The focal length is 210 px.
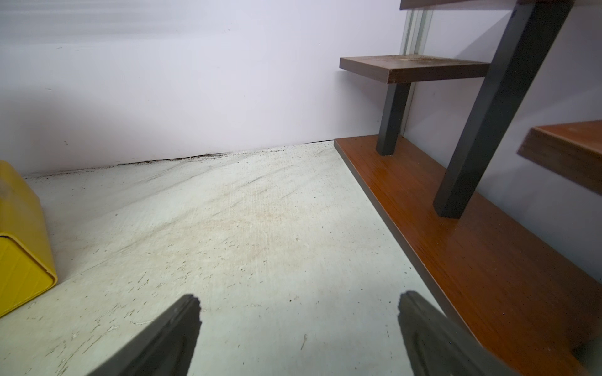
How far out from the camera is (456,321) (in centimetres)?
18.3

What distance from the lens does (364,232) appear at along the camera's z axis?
0.276m

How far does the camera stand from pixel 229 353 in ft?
0.579

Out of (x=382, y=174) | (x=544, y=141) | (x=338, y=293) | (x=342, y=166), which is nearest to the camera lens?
(x=544, y=141)

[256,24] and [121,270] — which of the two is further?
[256,24]

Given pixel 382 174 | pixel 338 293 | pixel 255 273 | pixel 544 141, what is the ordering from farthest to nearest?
pixel 382 174 > pixel 255 273 > pixel 338 293 > pixel 544 141

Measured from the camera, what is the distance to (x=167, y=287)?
22.4 centimetres

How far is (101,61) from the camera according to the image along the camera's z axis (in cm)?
33.8

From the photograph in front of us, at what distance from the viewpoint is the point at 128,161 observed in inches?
16.72

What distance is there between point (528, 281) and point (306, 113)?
0.387 metres

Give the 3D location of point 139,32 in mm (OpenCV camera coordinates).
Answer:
(-247, -219, 329)

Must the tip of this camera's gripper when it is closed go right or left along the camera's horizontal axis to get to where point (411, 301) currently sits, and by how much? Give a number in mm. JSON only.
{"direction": "right", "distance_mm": 48}

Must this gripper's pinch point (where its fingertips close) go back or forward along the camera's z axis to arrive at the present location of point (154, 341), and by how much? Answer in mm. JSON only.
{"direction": "back", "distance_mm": 24}

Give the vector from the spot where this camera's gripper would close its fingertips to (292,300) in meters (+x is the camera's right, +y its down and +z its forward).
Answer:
(-0.005, 0.057, 0.114)

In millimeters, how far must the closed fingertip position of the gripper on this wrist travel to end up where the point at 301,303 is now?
126

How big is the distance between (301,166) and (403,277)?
0.800ft

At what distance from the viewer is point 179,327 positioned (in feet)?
0.277

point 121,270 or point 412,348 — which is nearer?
point 412,348

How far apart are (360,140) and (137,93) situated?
426mm

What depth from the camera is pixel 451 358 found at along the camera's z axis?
0.068m

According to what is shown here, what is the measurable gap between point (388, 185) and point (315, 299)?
20.1 cm

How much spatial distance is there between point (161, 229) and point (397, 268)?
11.95 inches

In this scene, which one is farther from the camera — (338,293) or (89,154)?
(89,154)

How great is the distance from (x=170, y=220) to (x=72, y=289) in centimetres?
11.2

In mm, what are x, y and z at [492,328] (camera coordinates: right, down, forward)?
(159, 110, 171)

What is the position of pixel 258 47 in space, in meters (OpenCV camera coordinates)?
(-0.067, -0.221, 0.367)

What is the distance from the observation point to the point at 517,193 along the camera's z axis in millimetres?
262
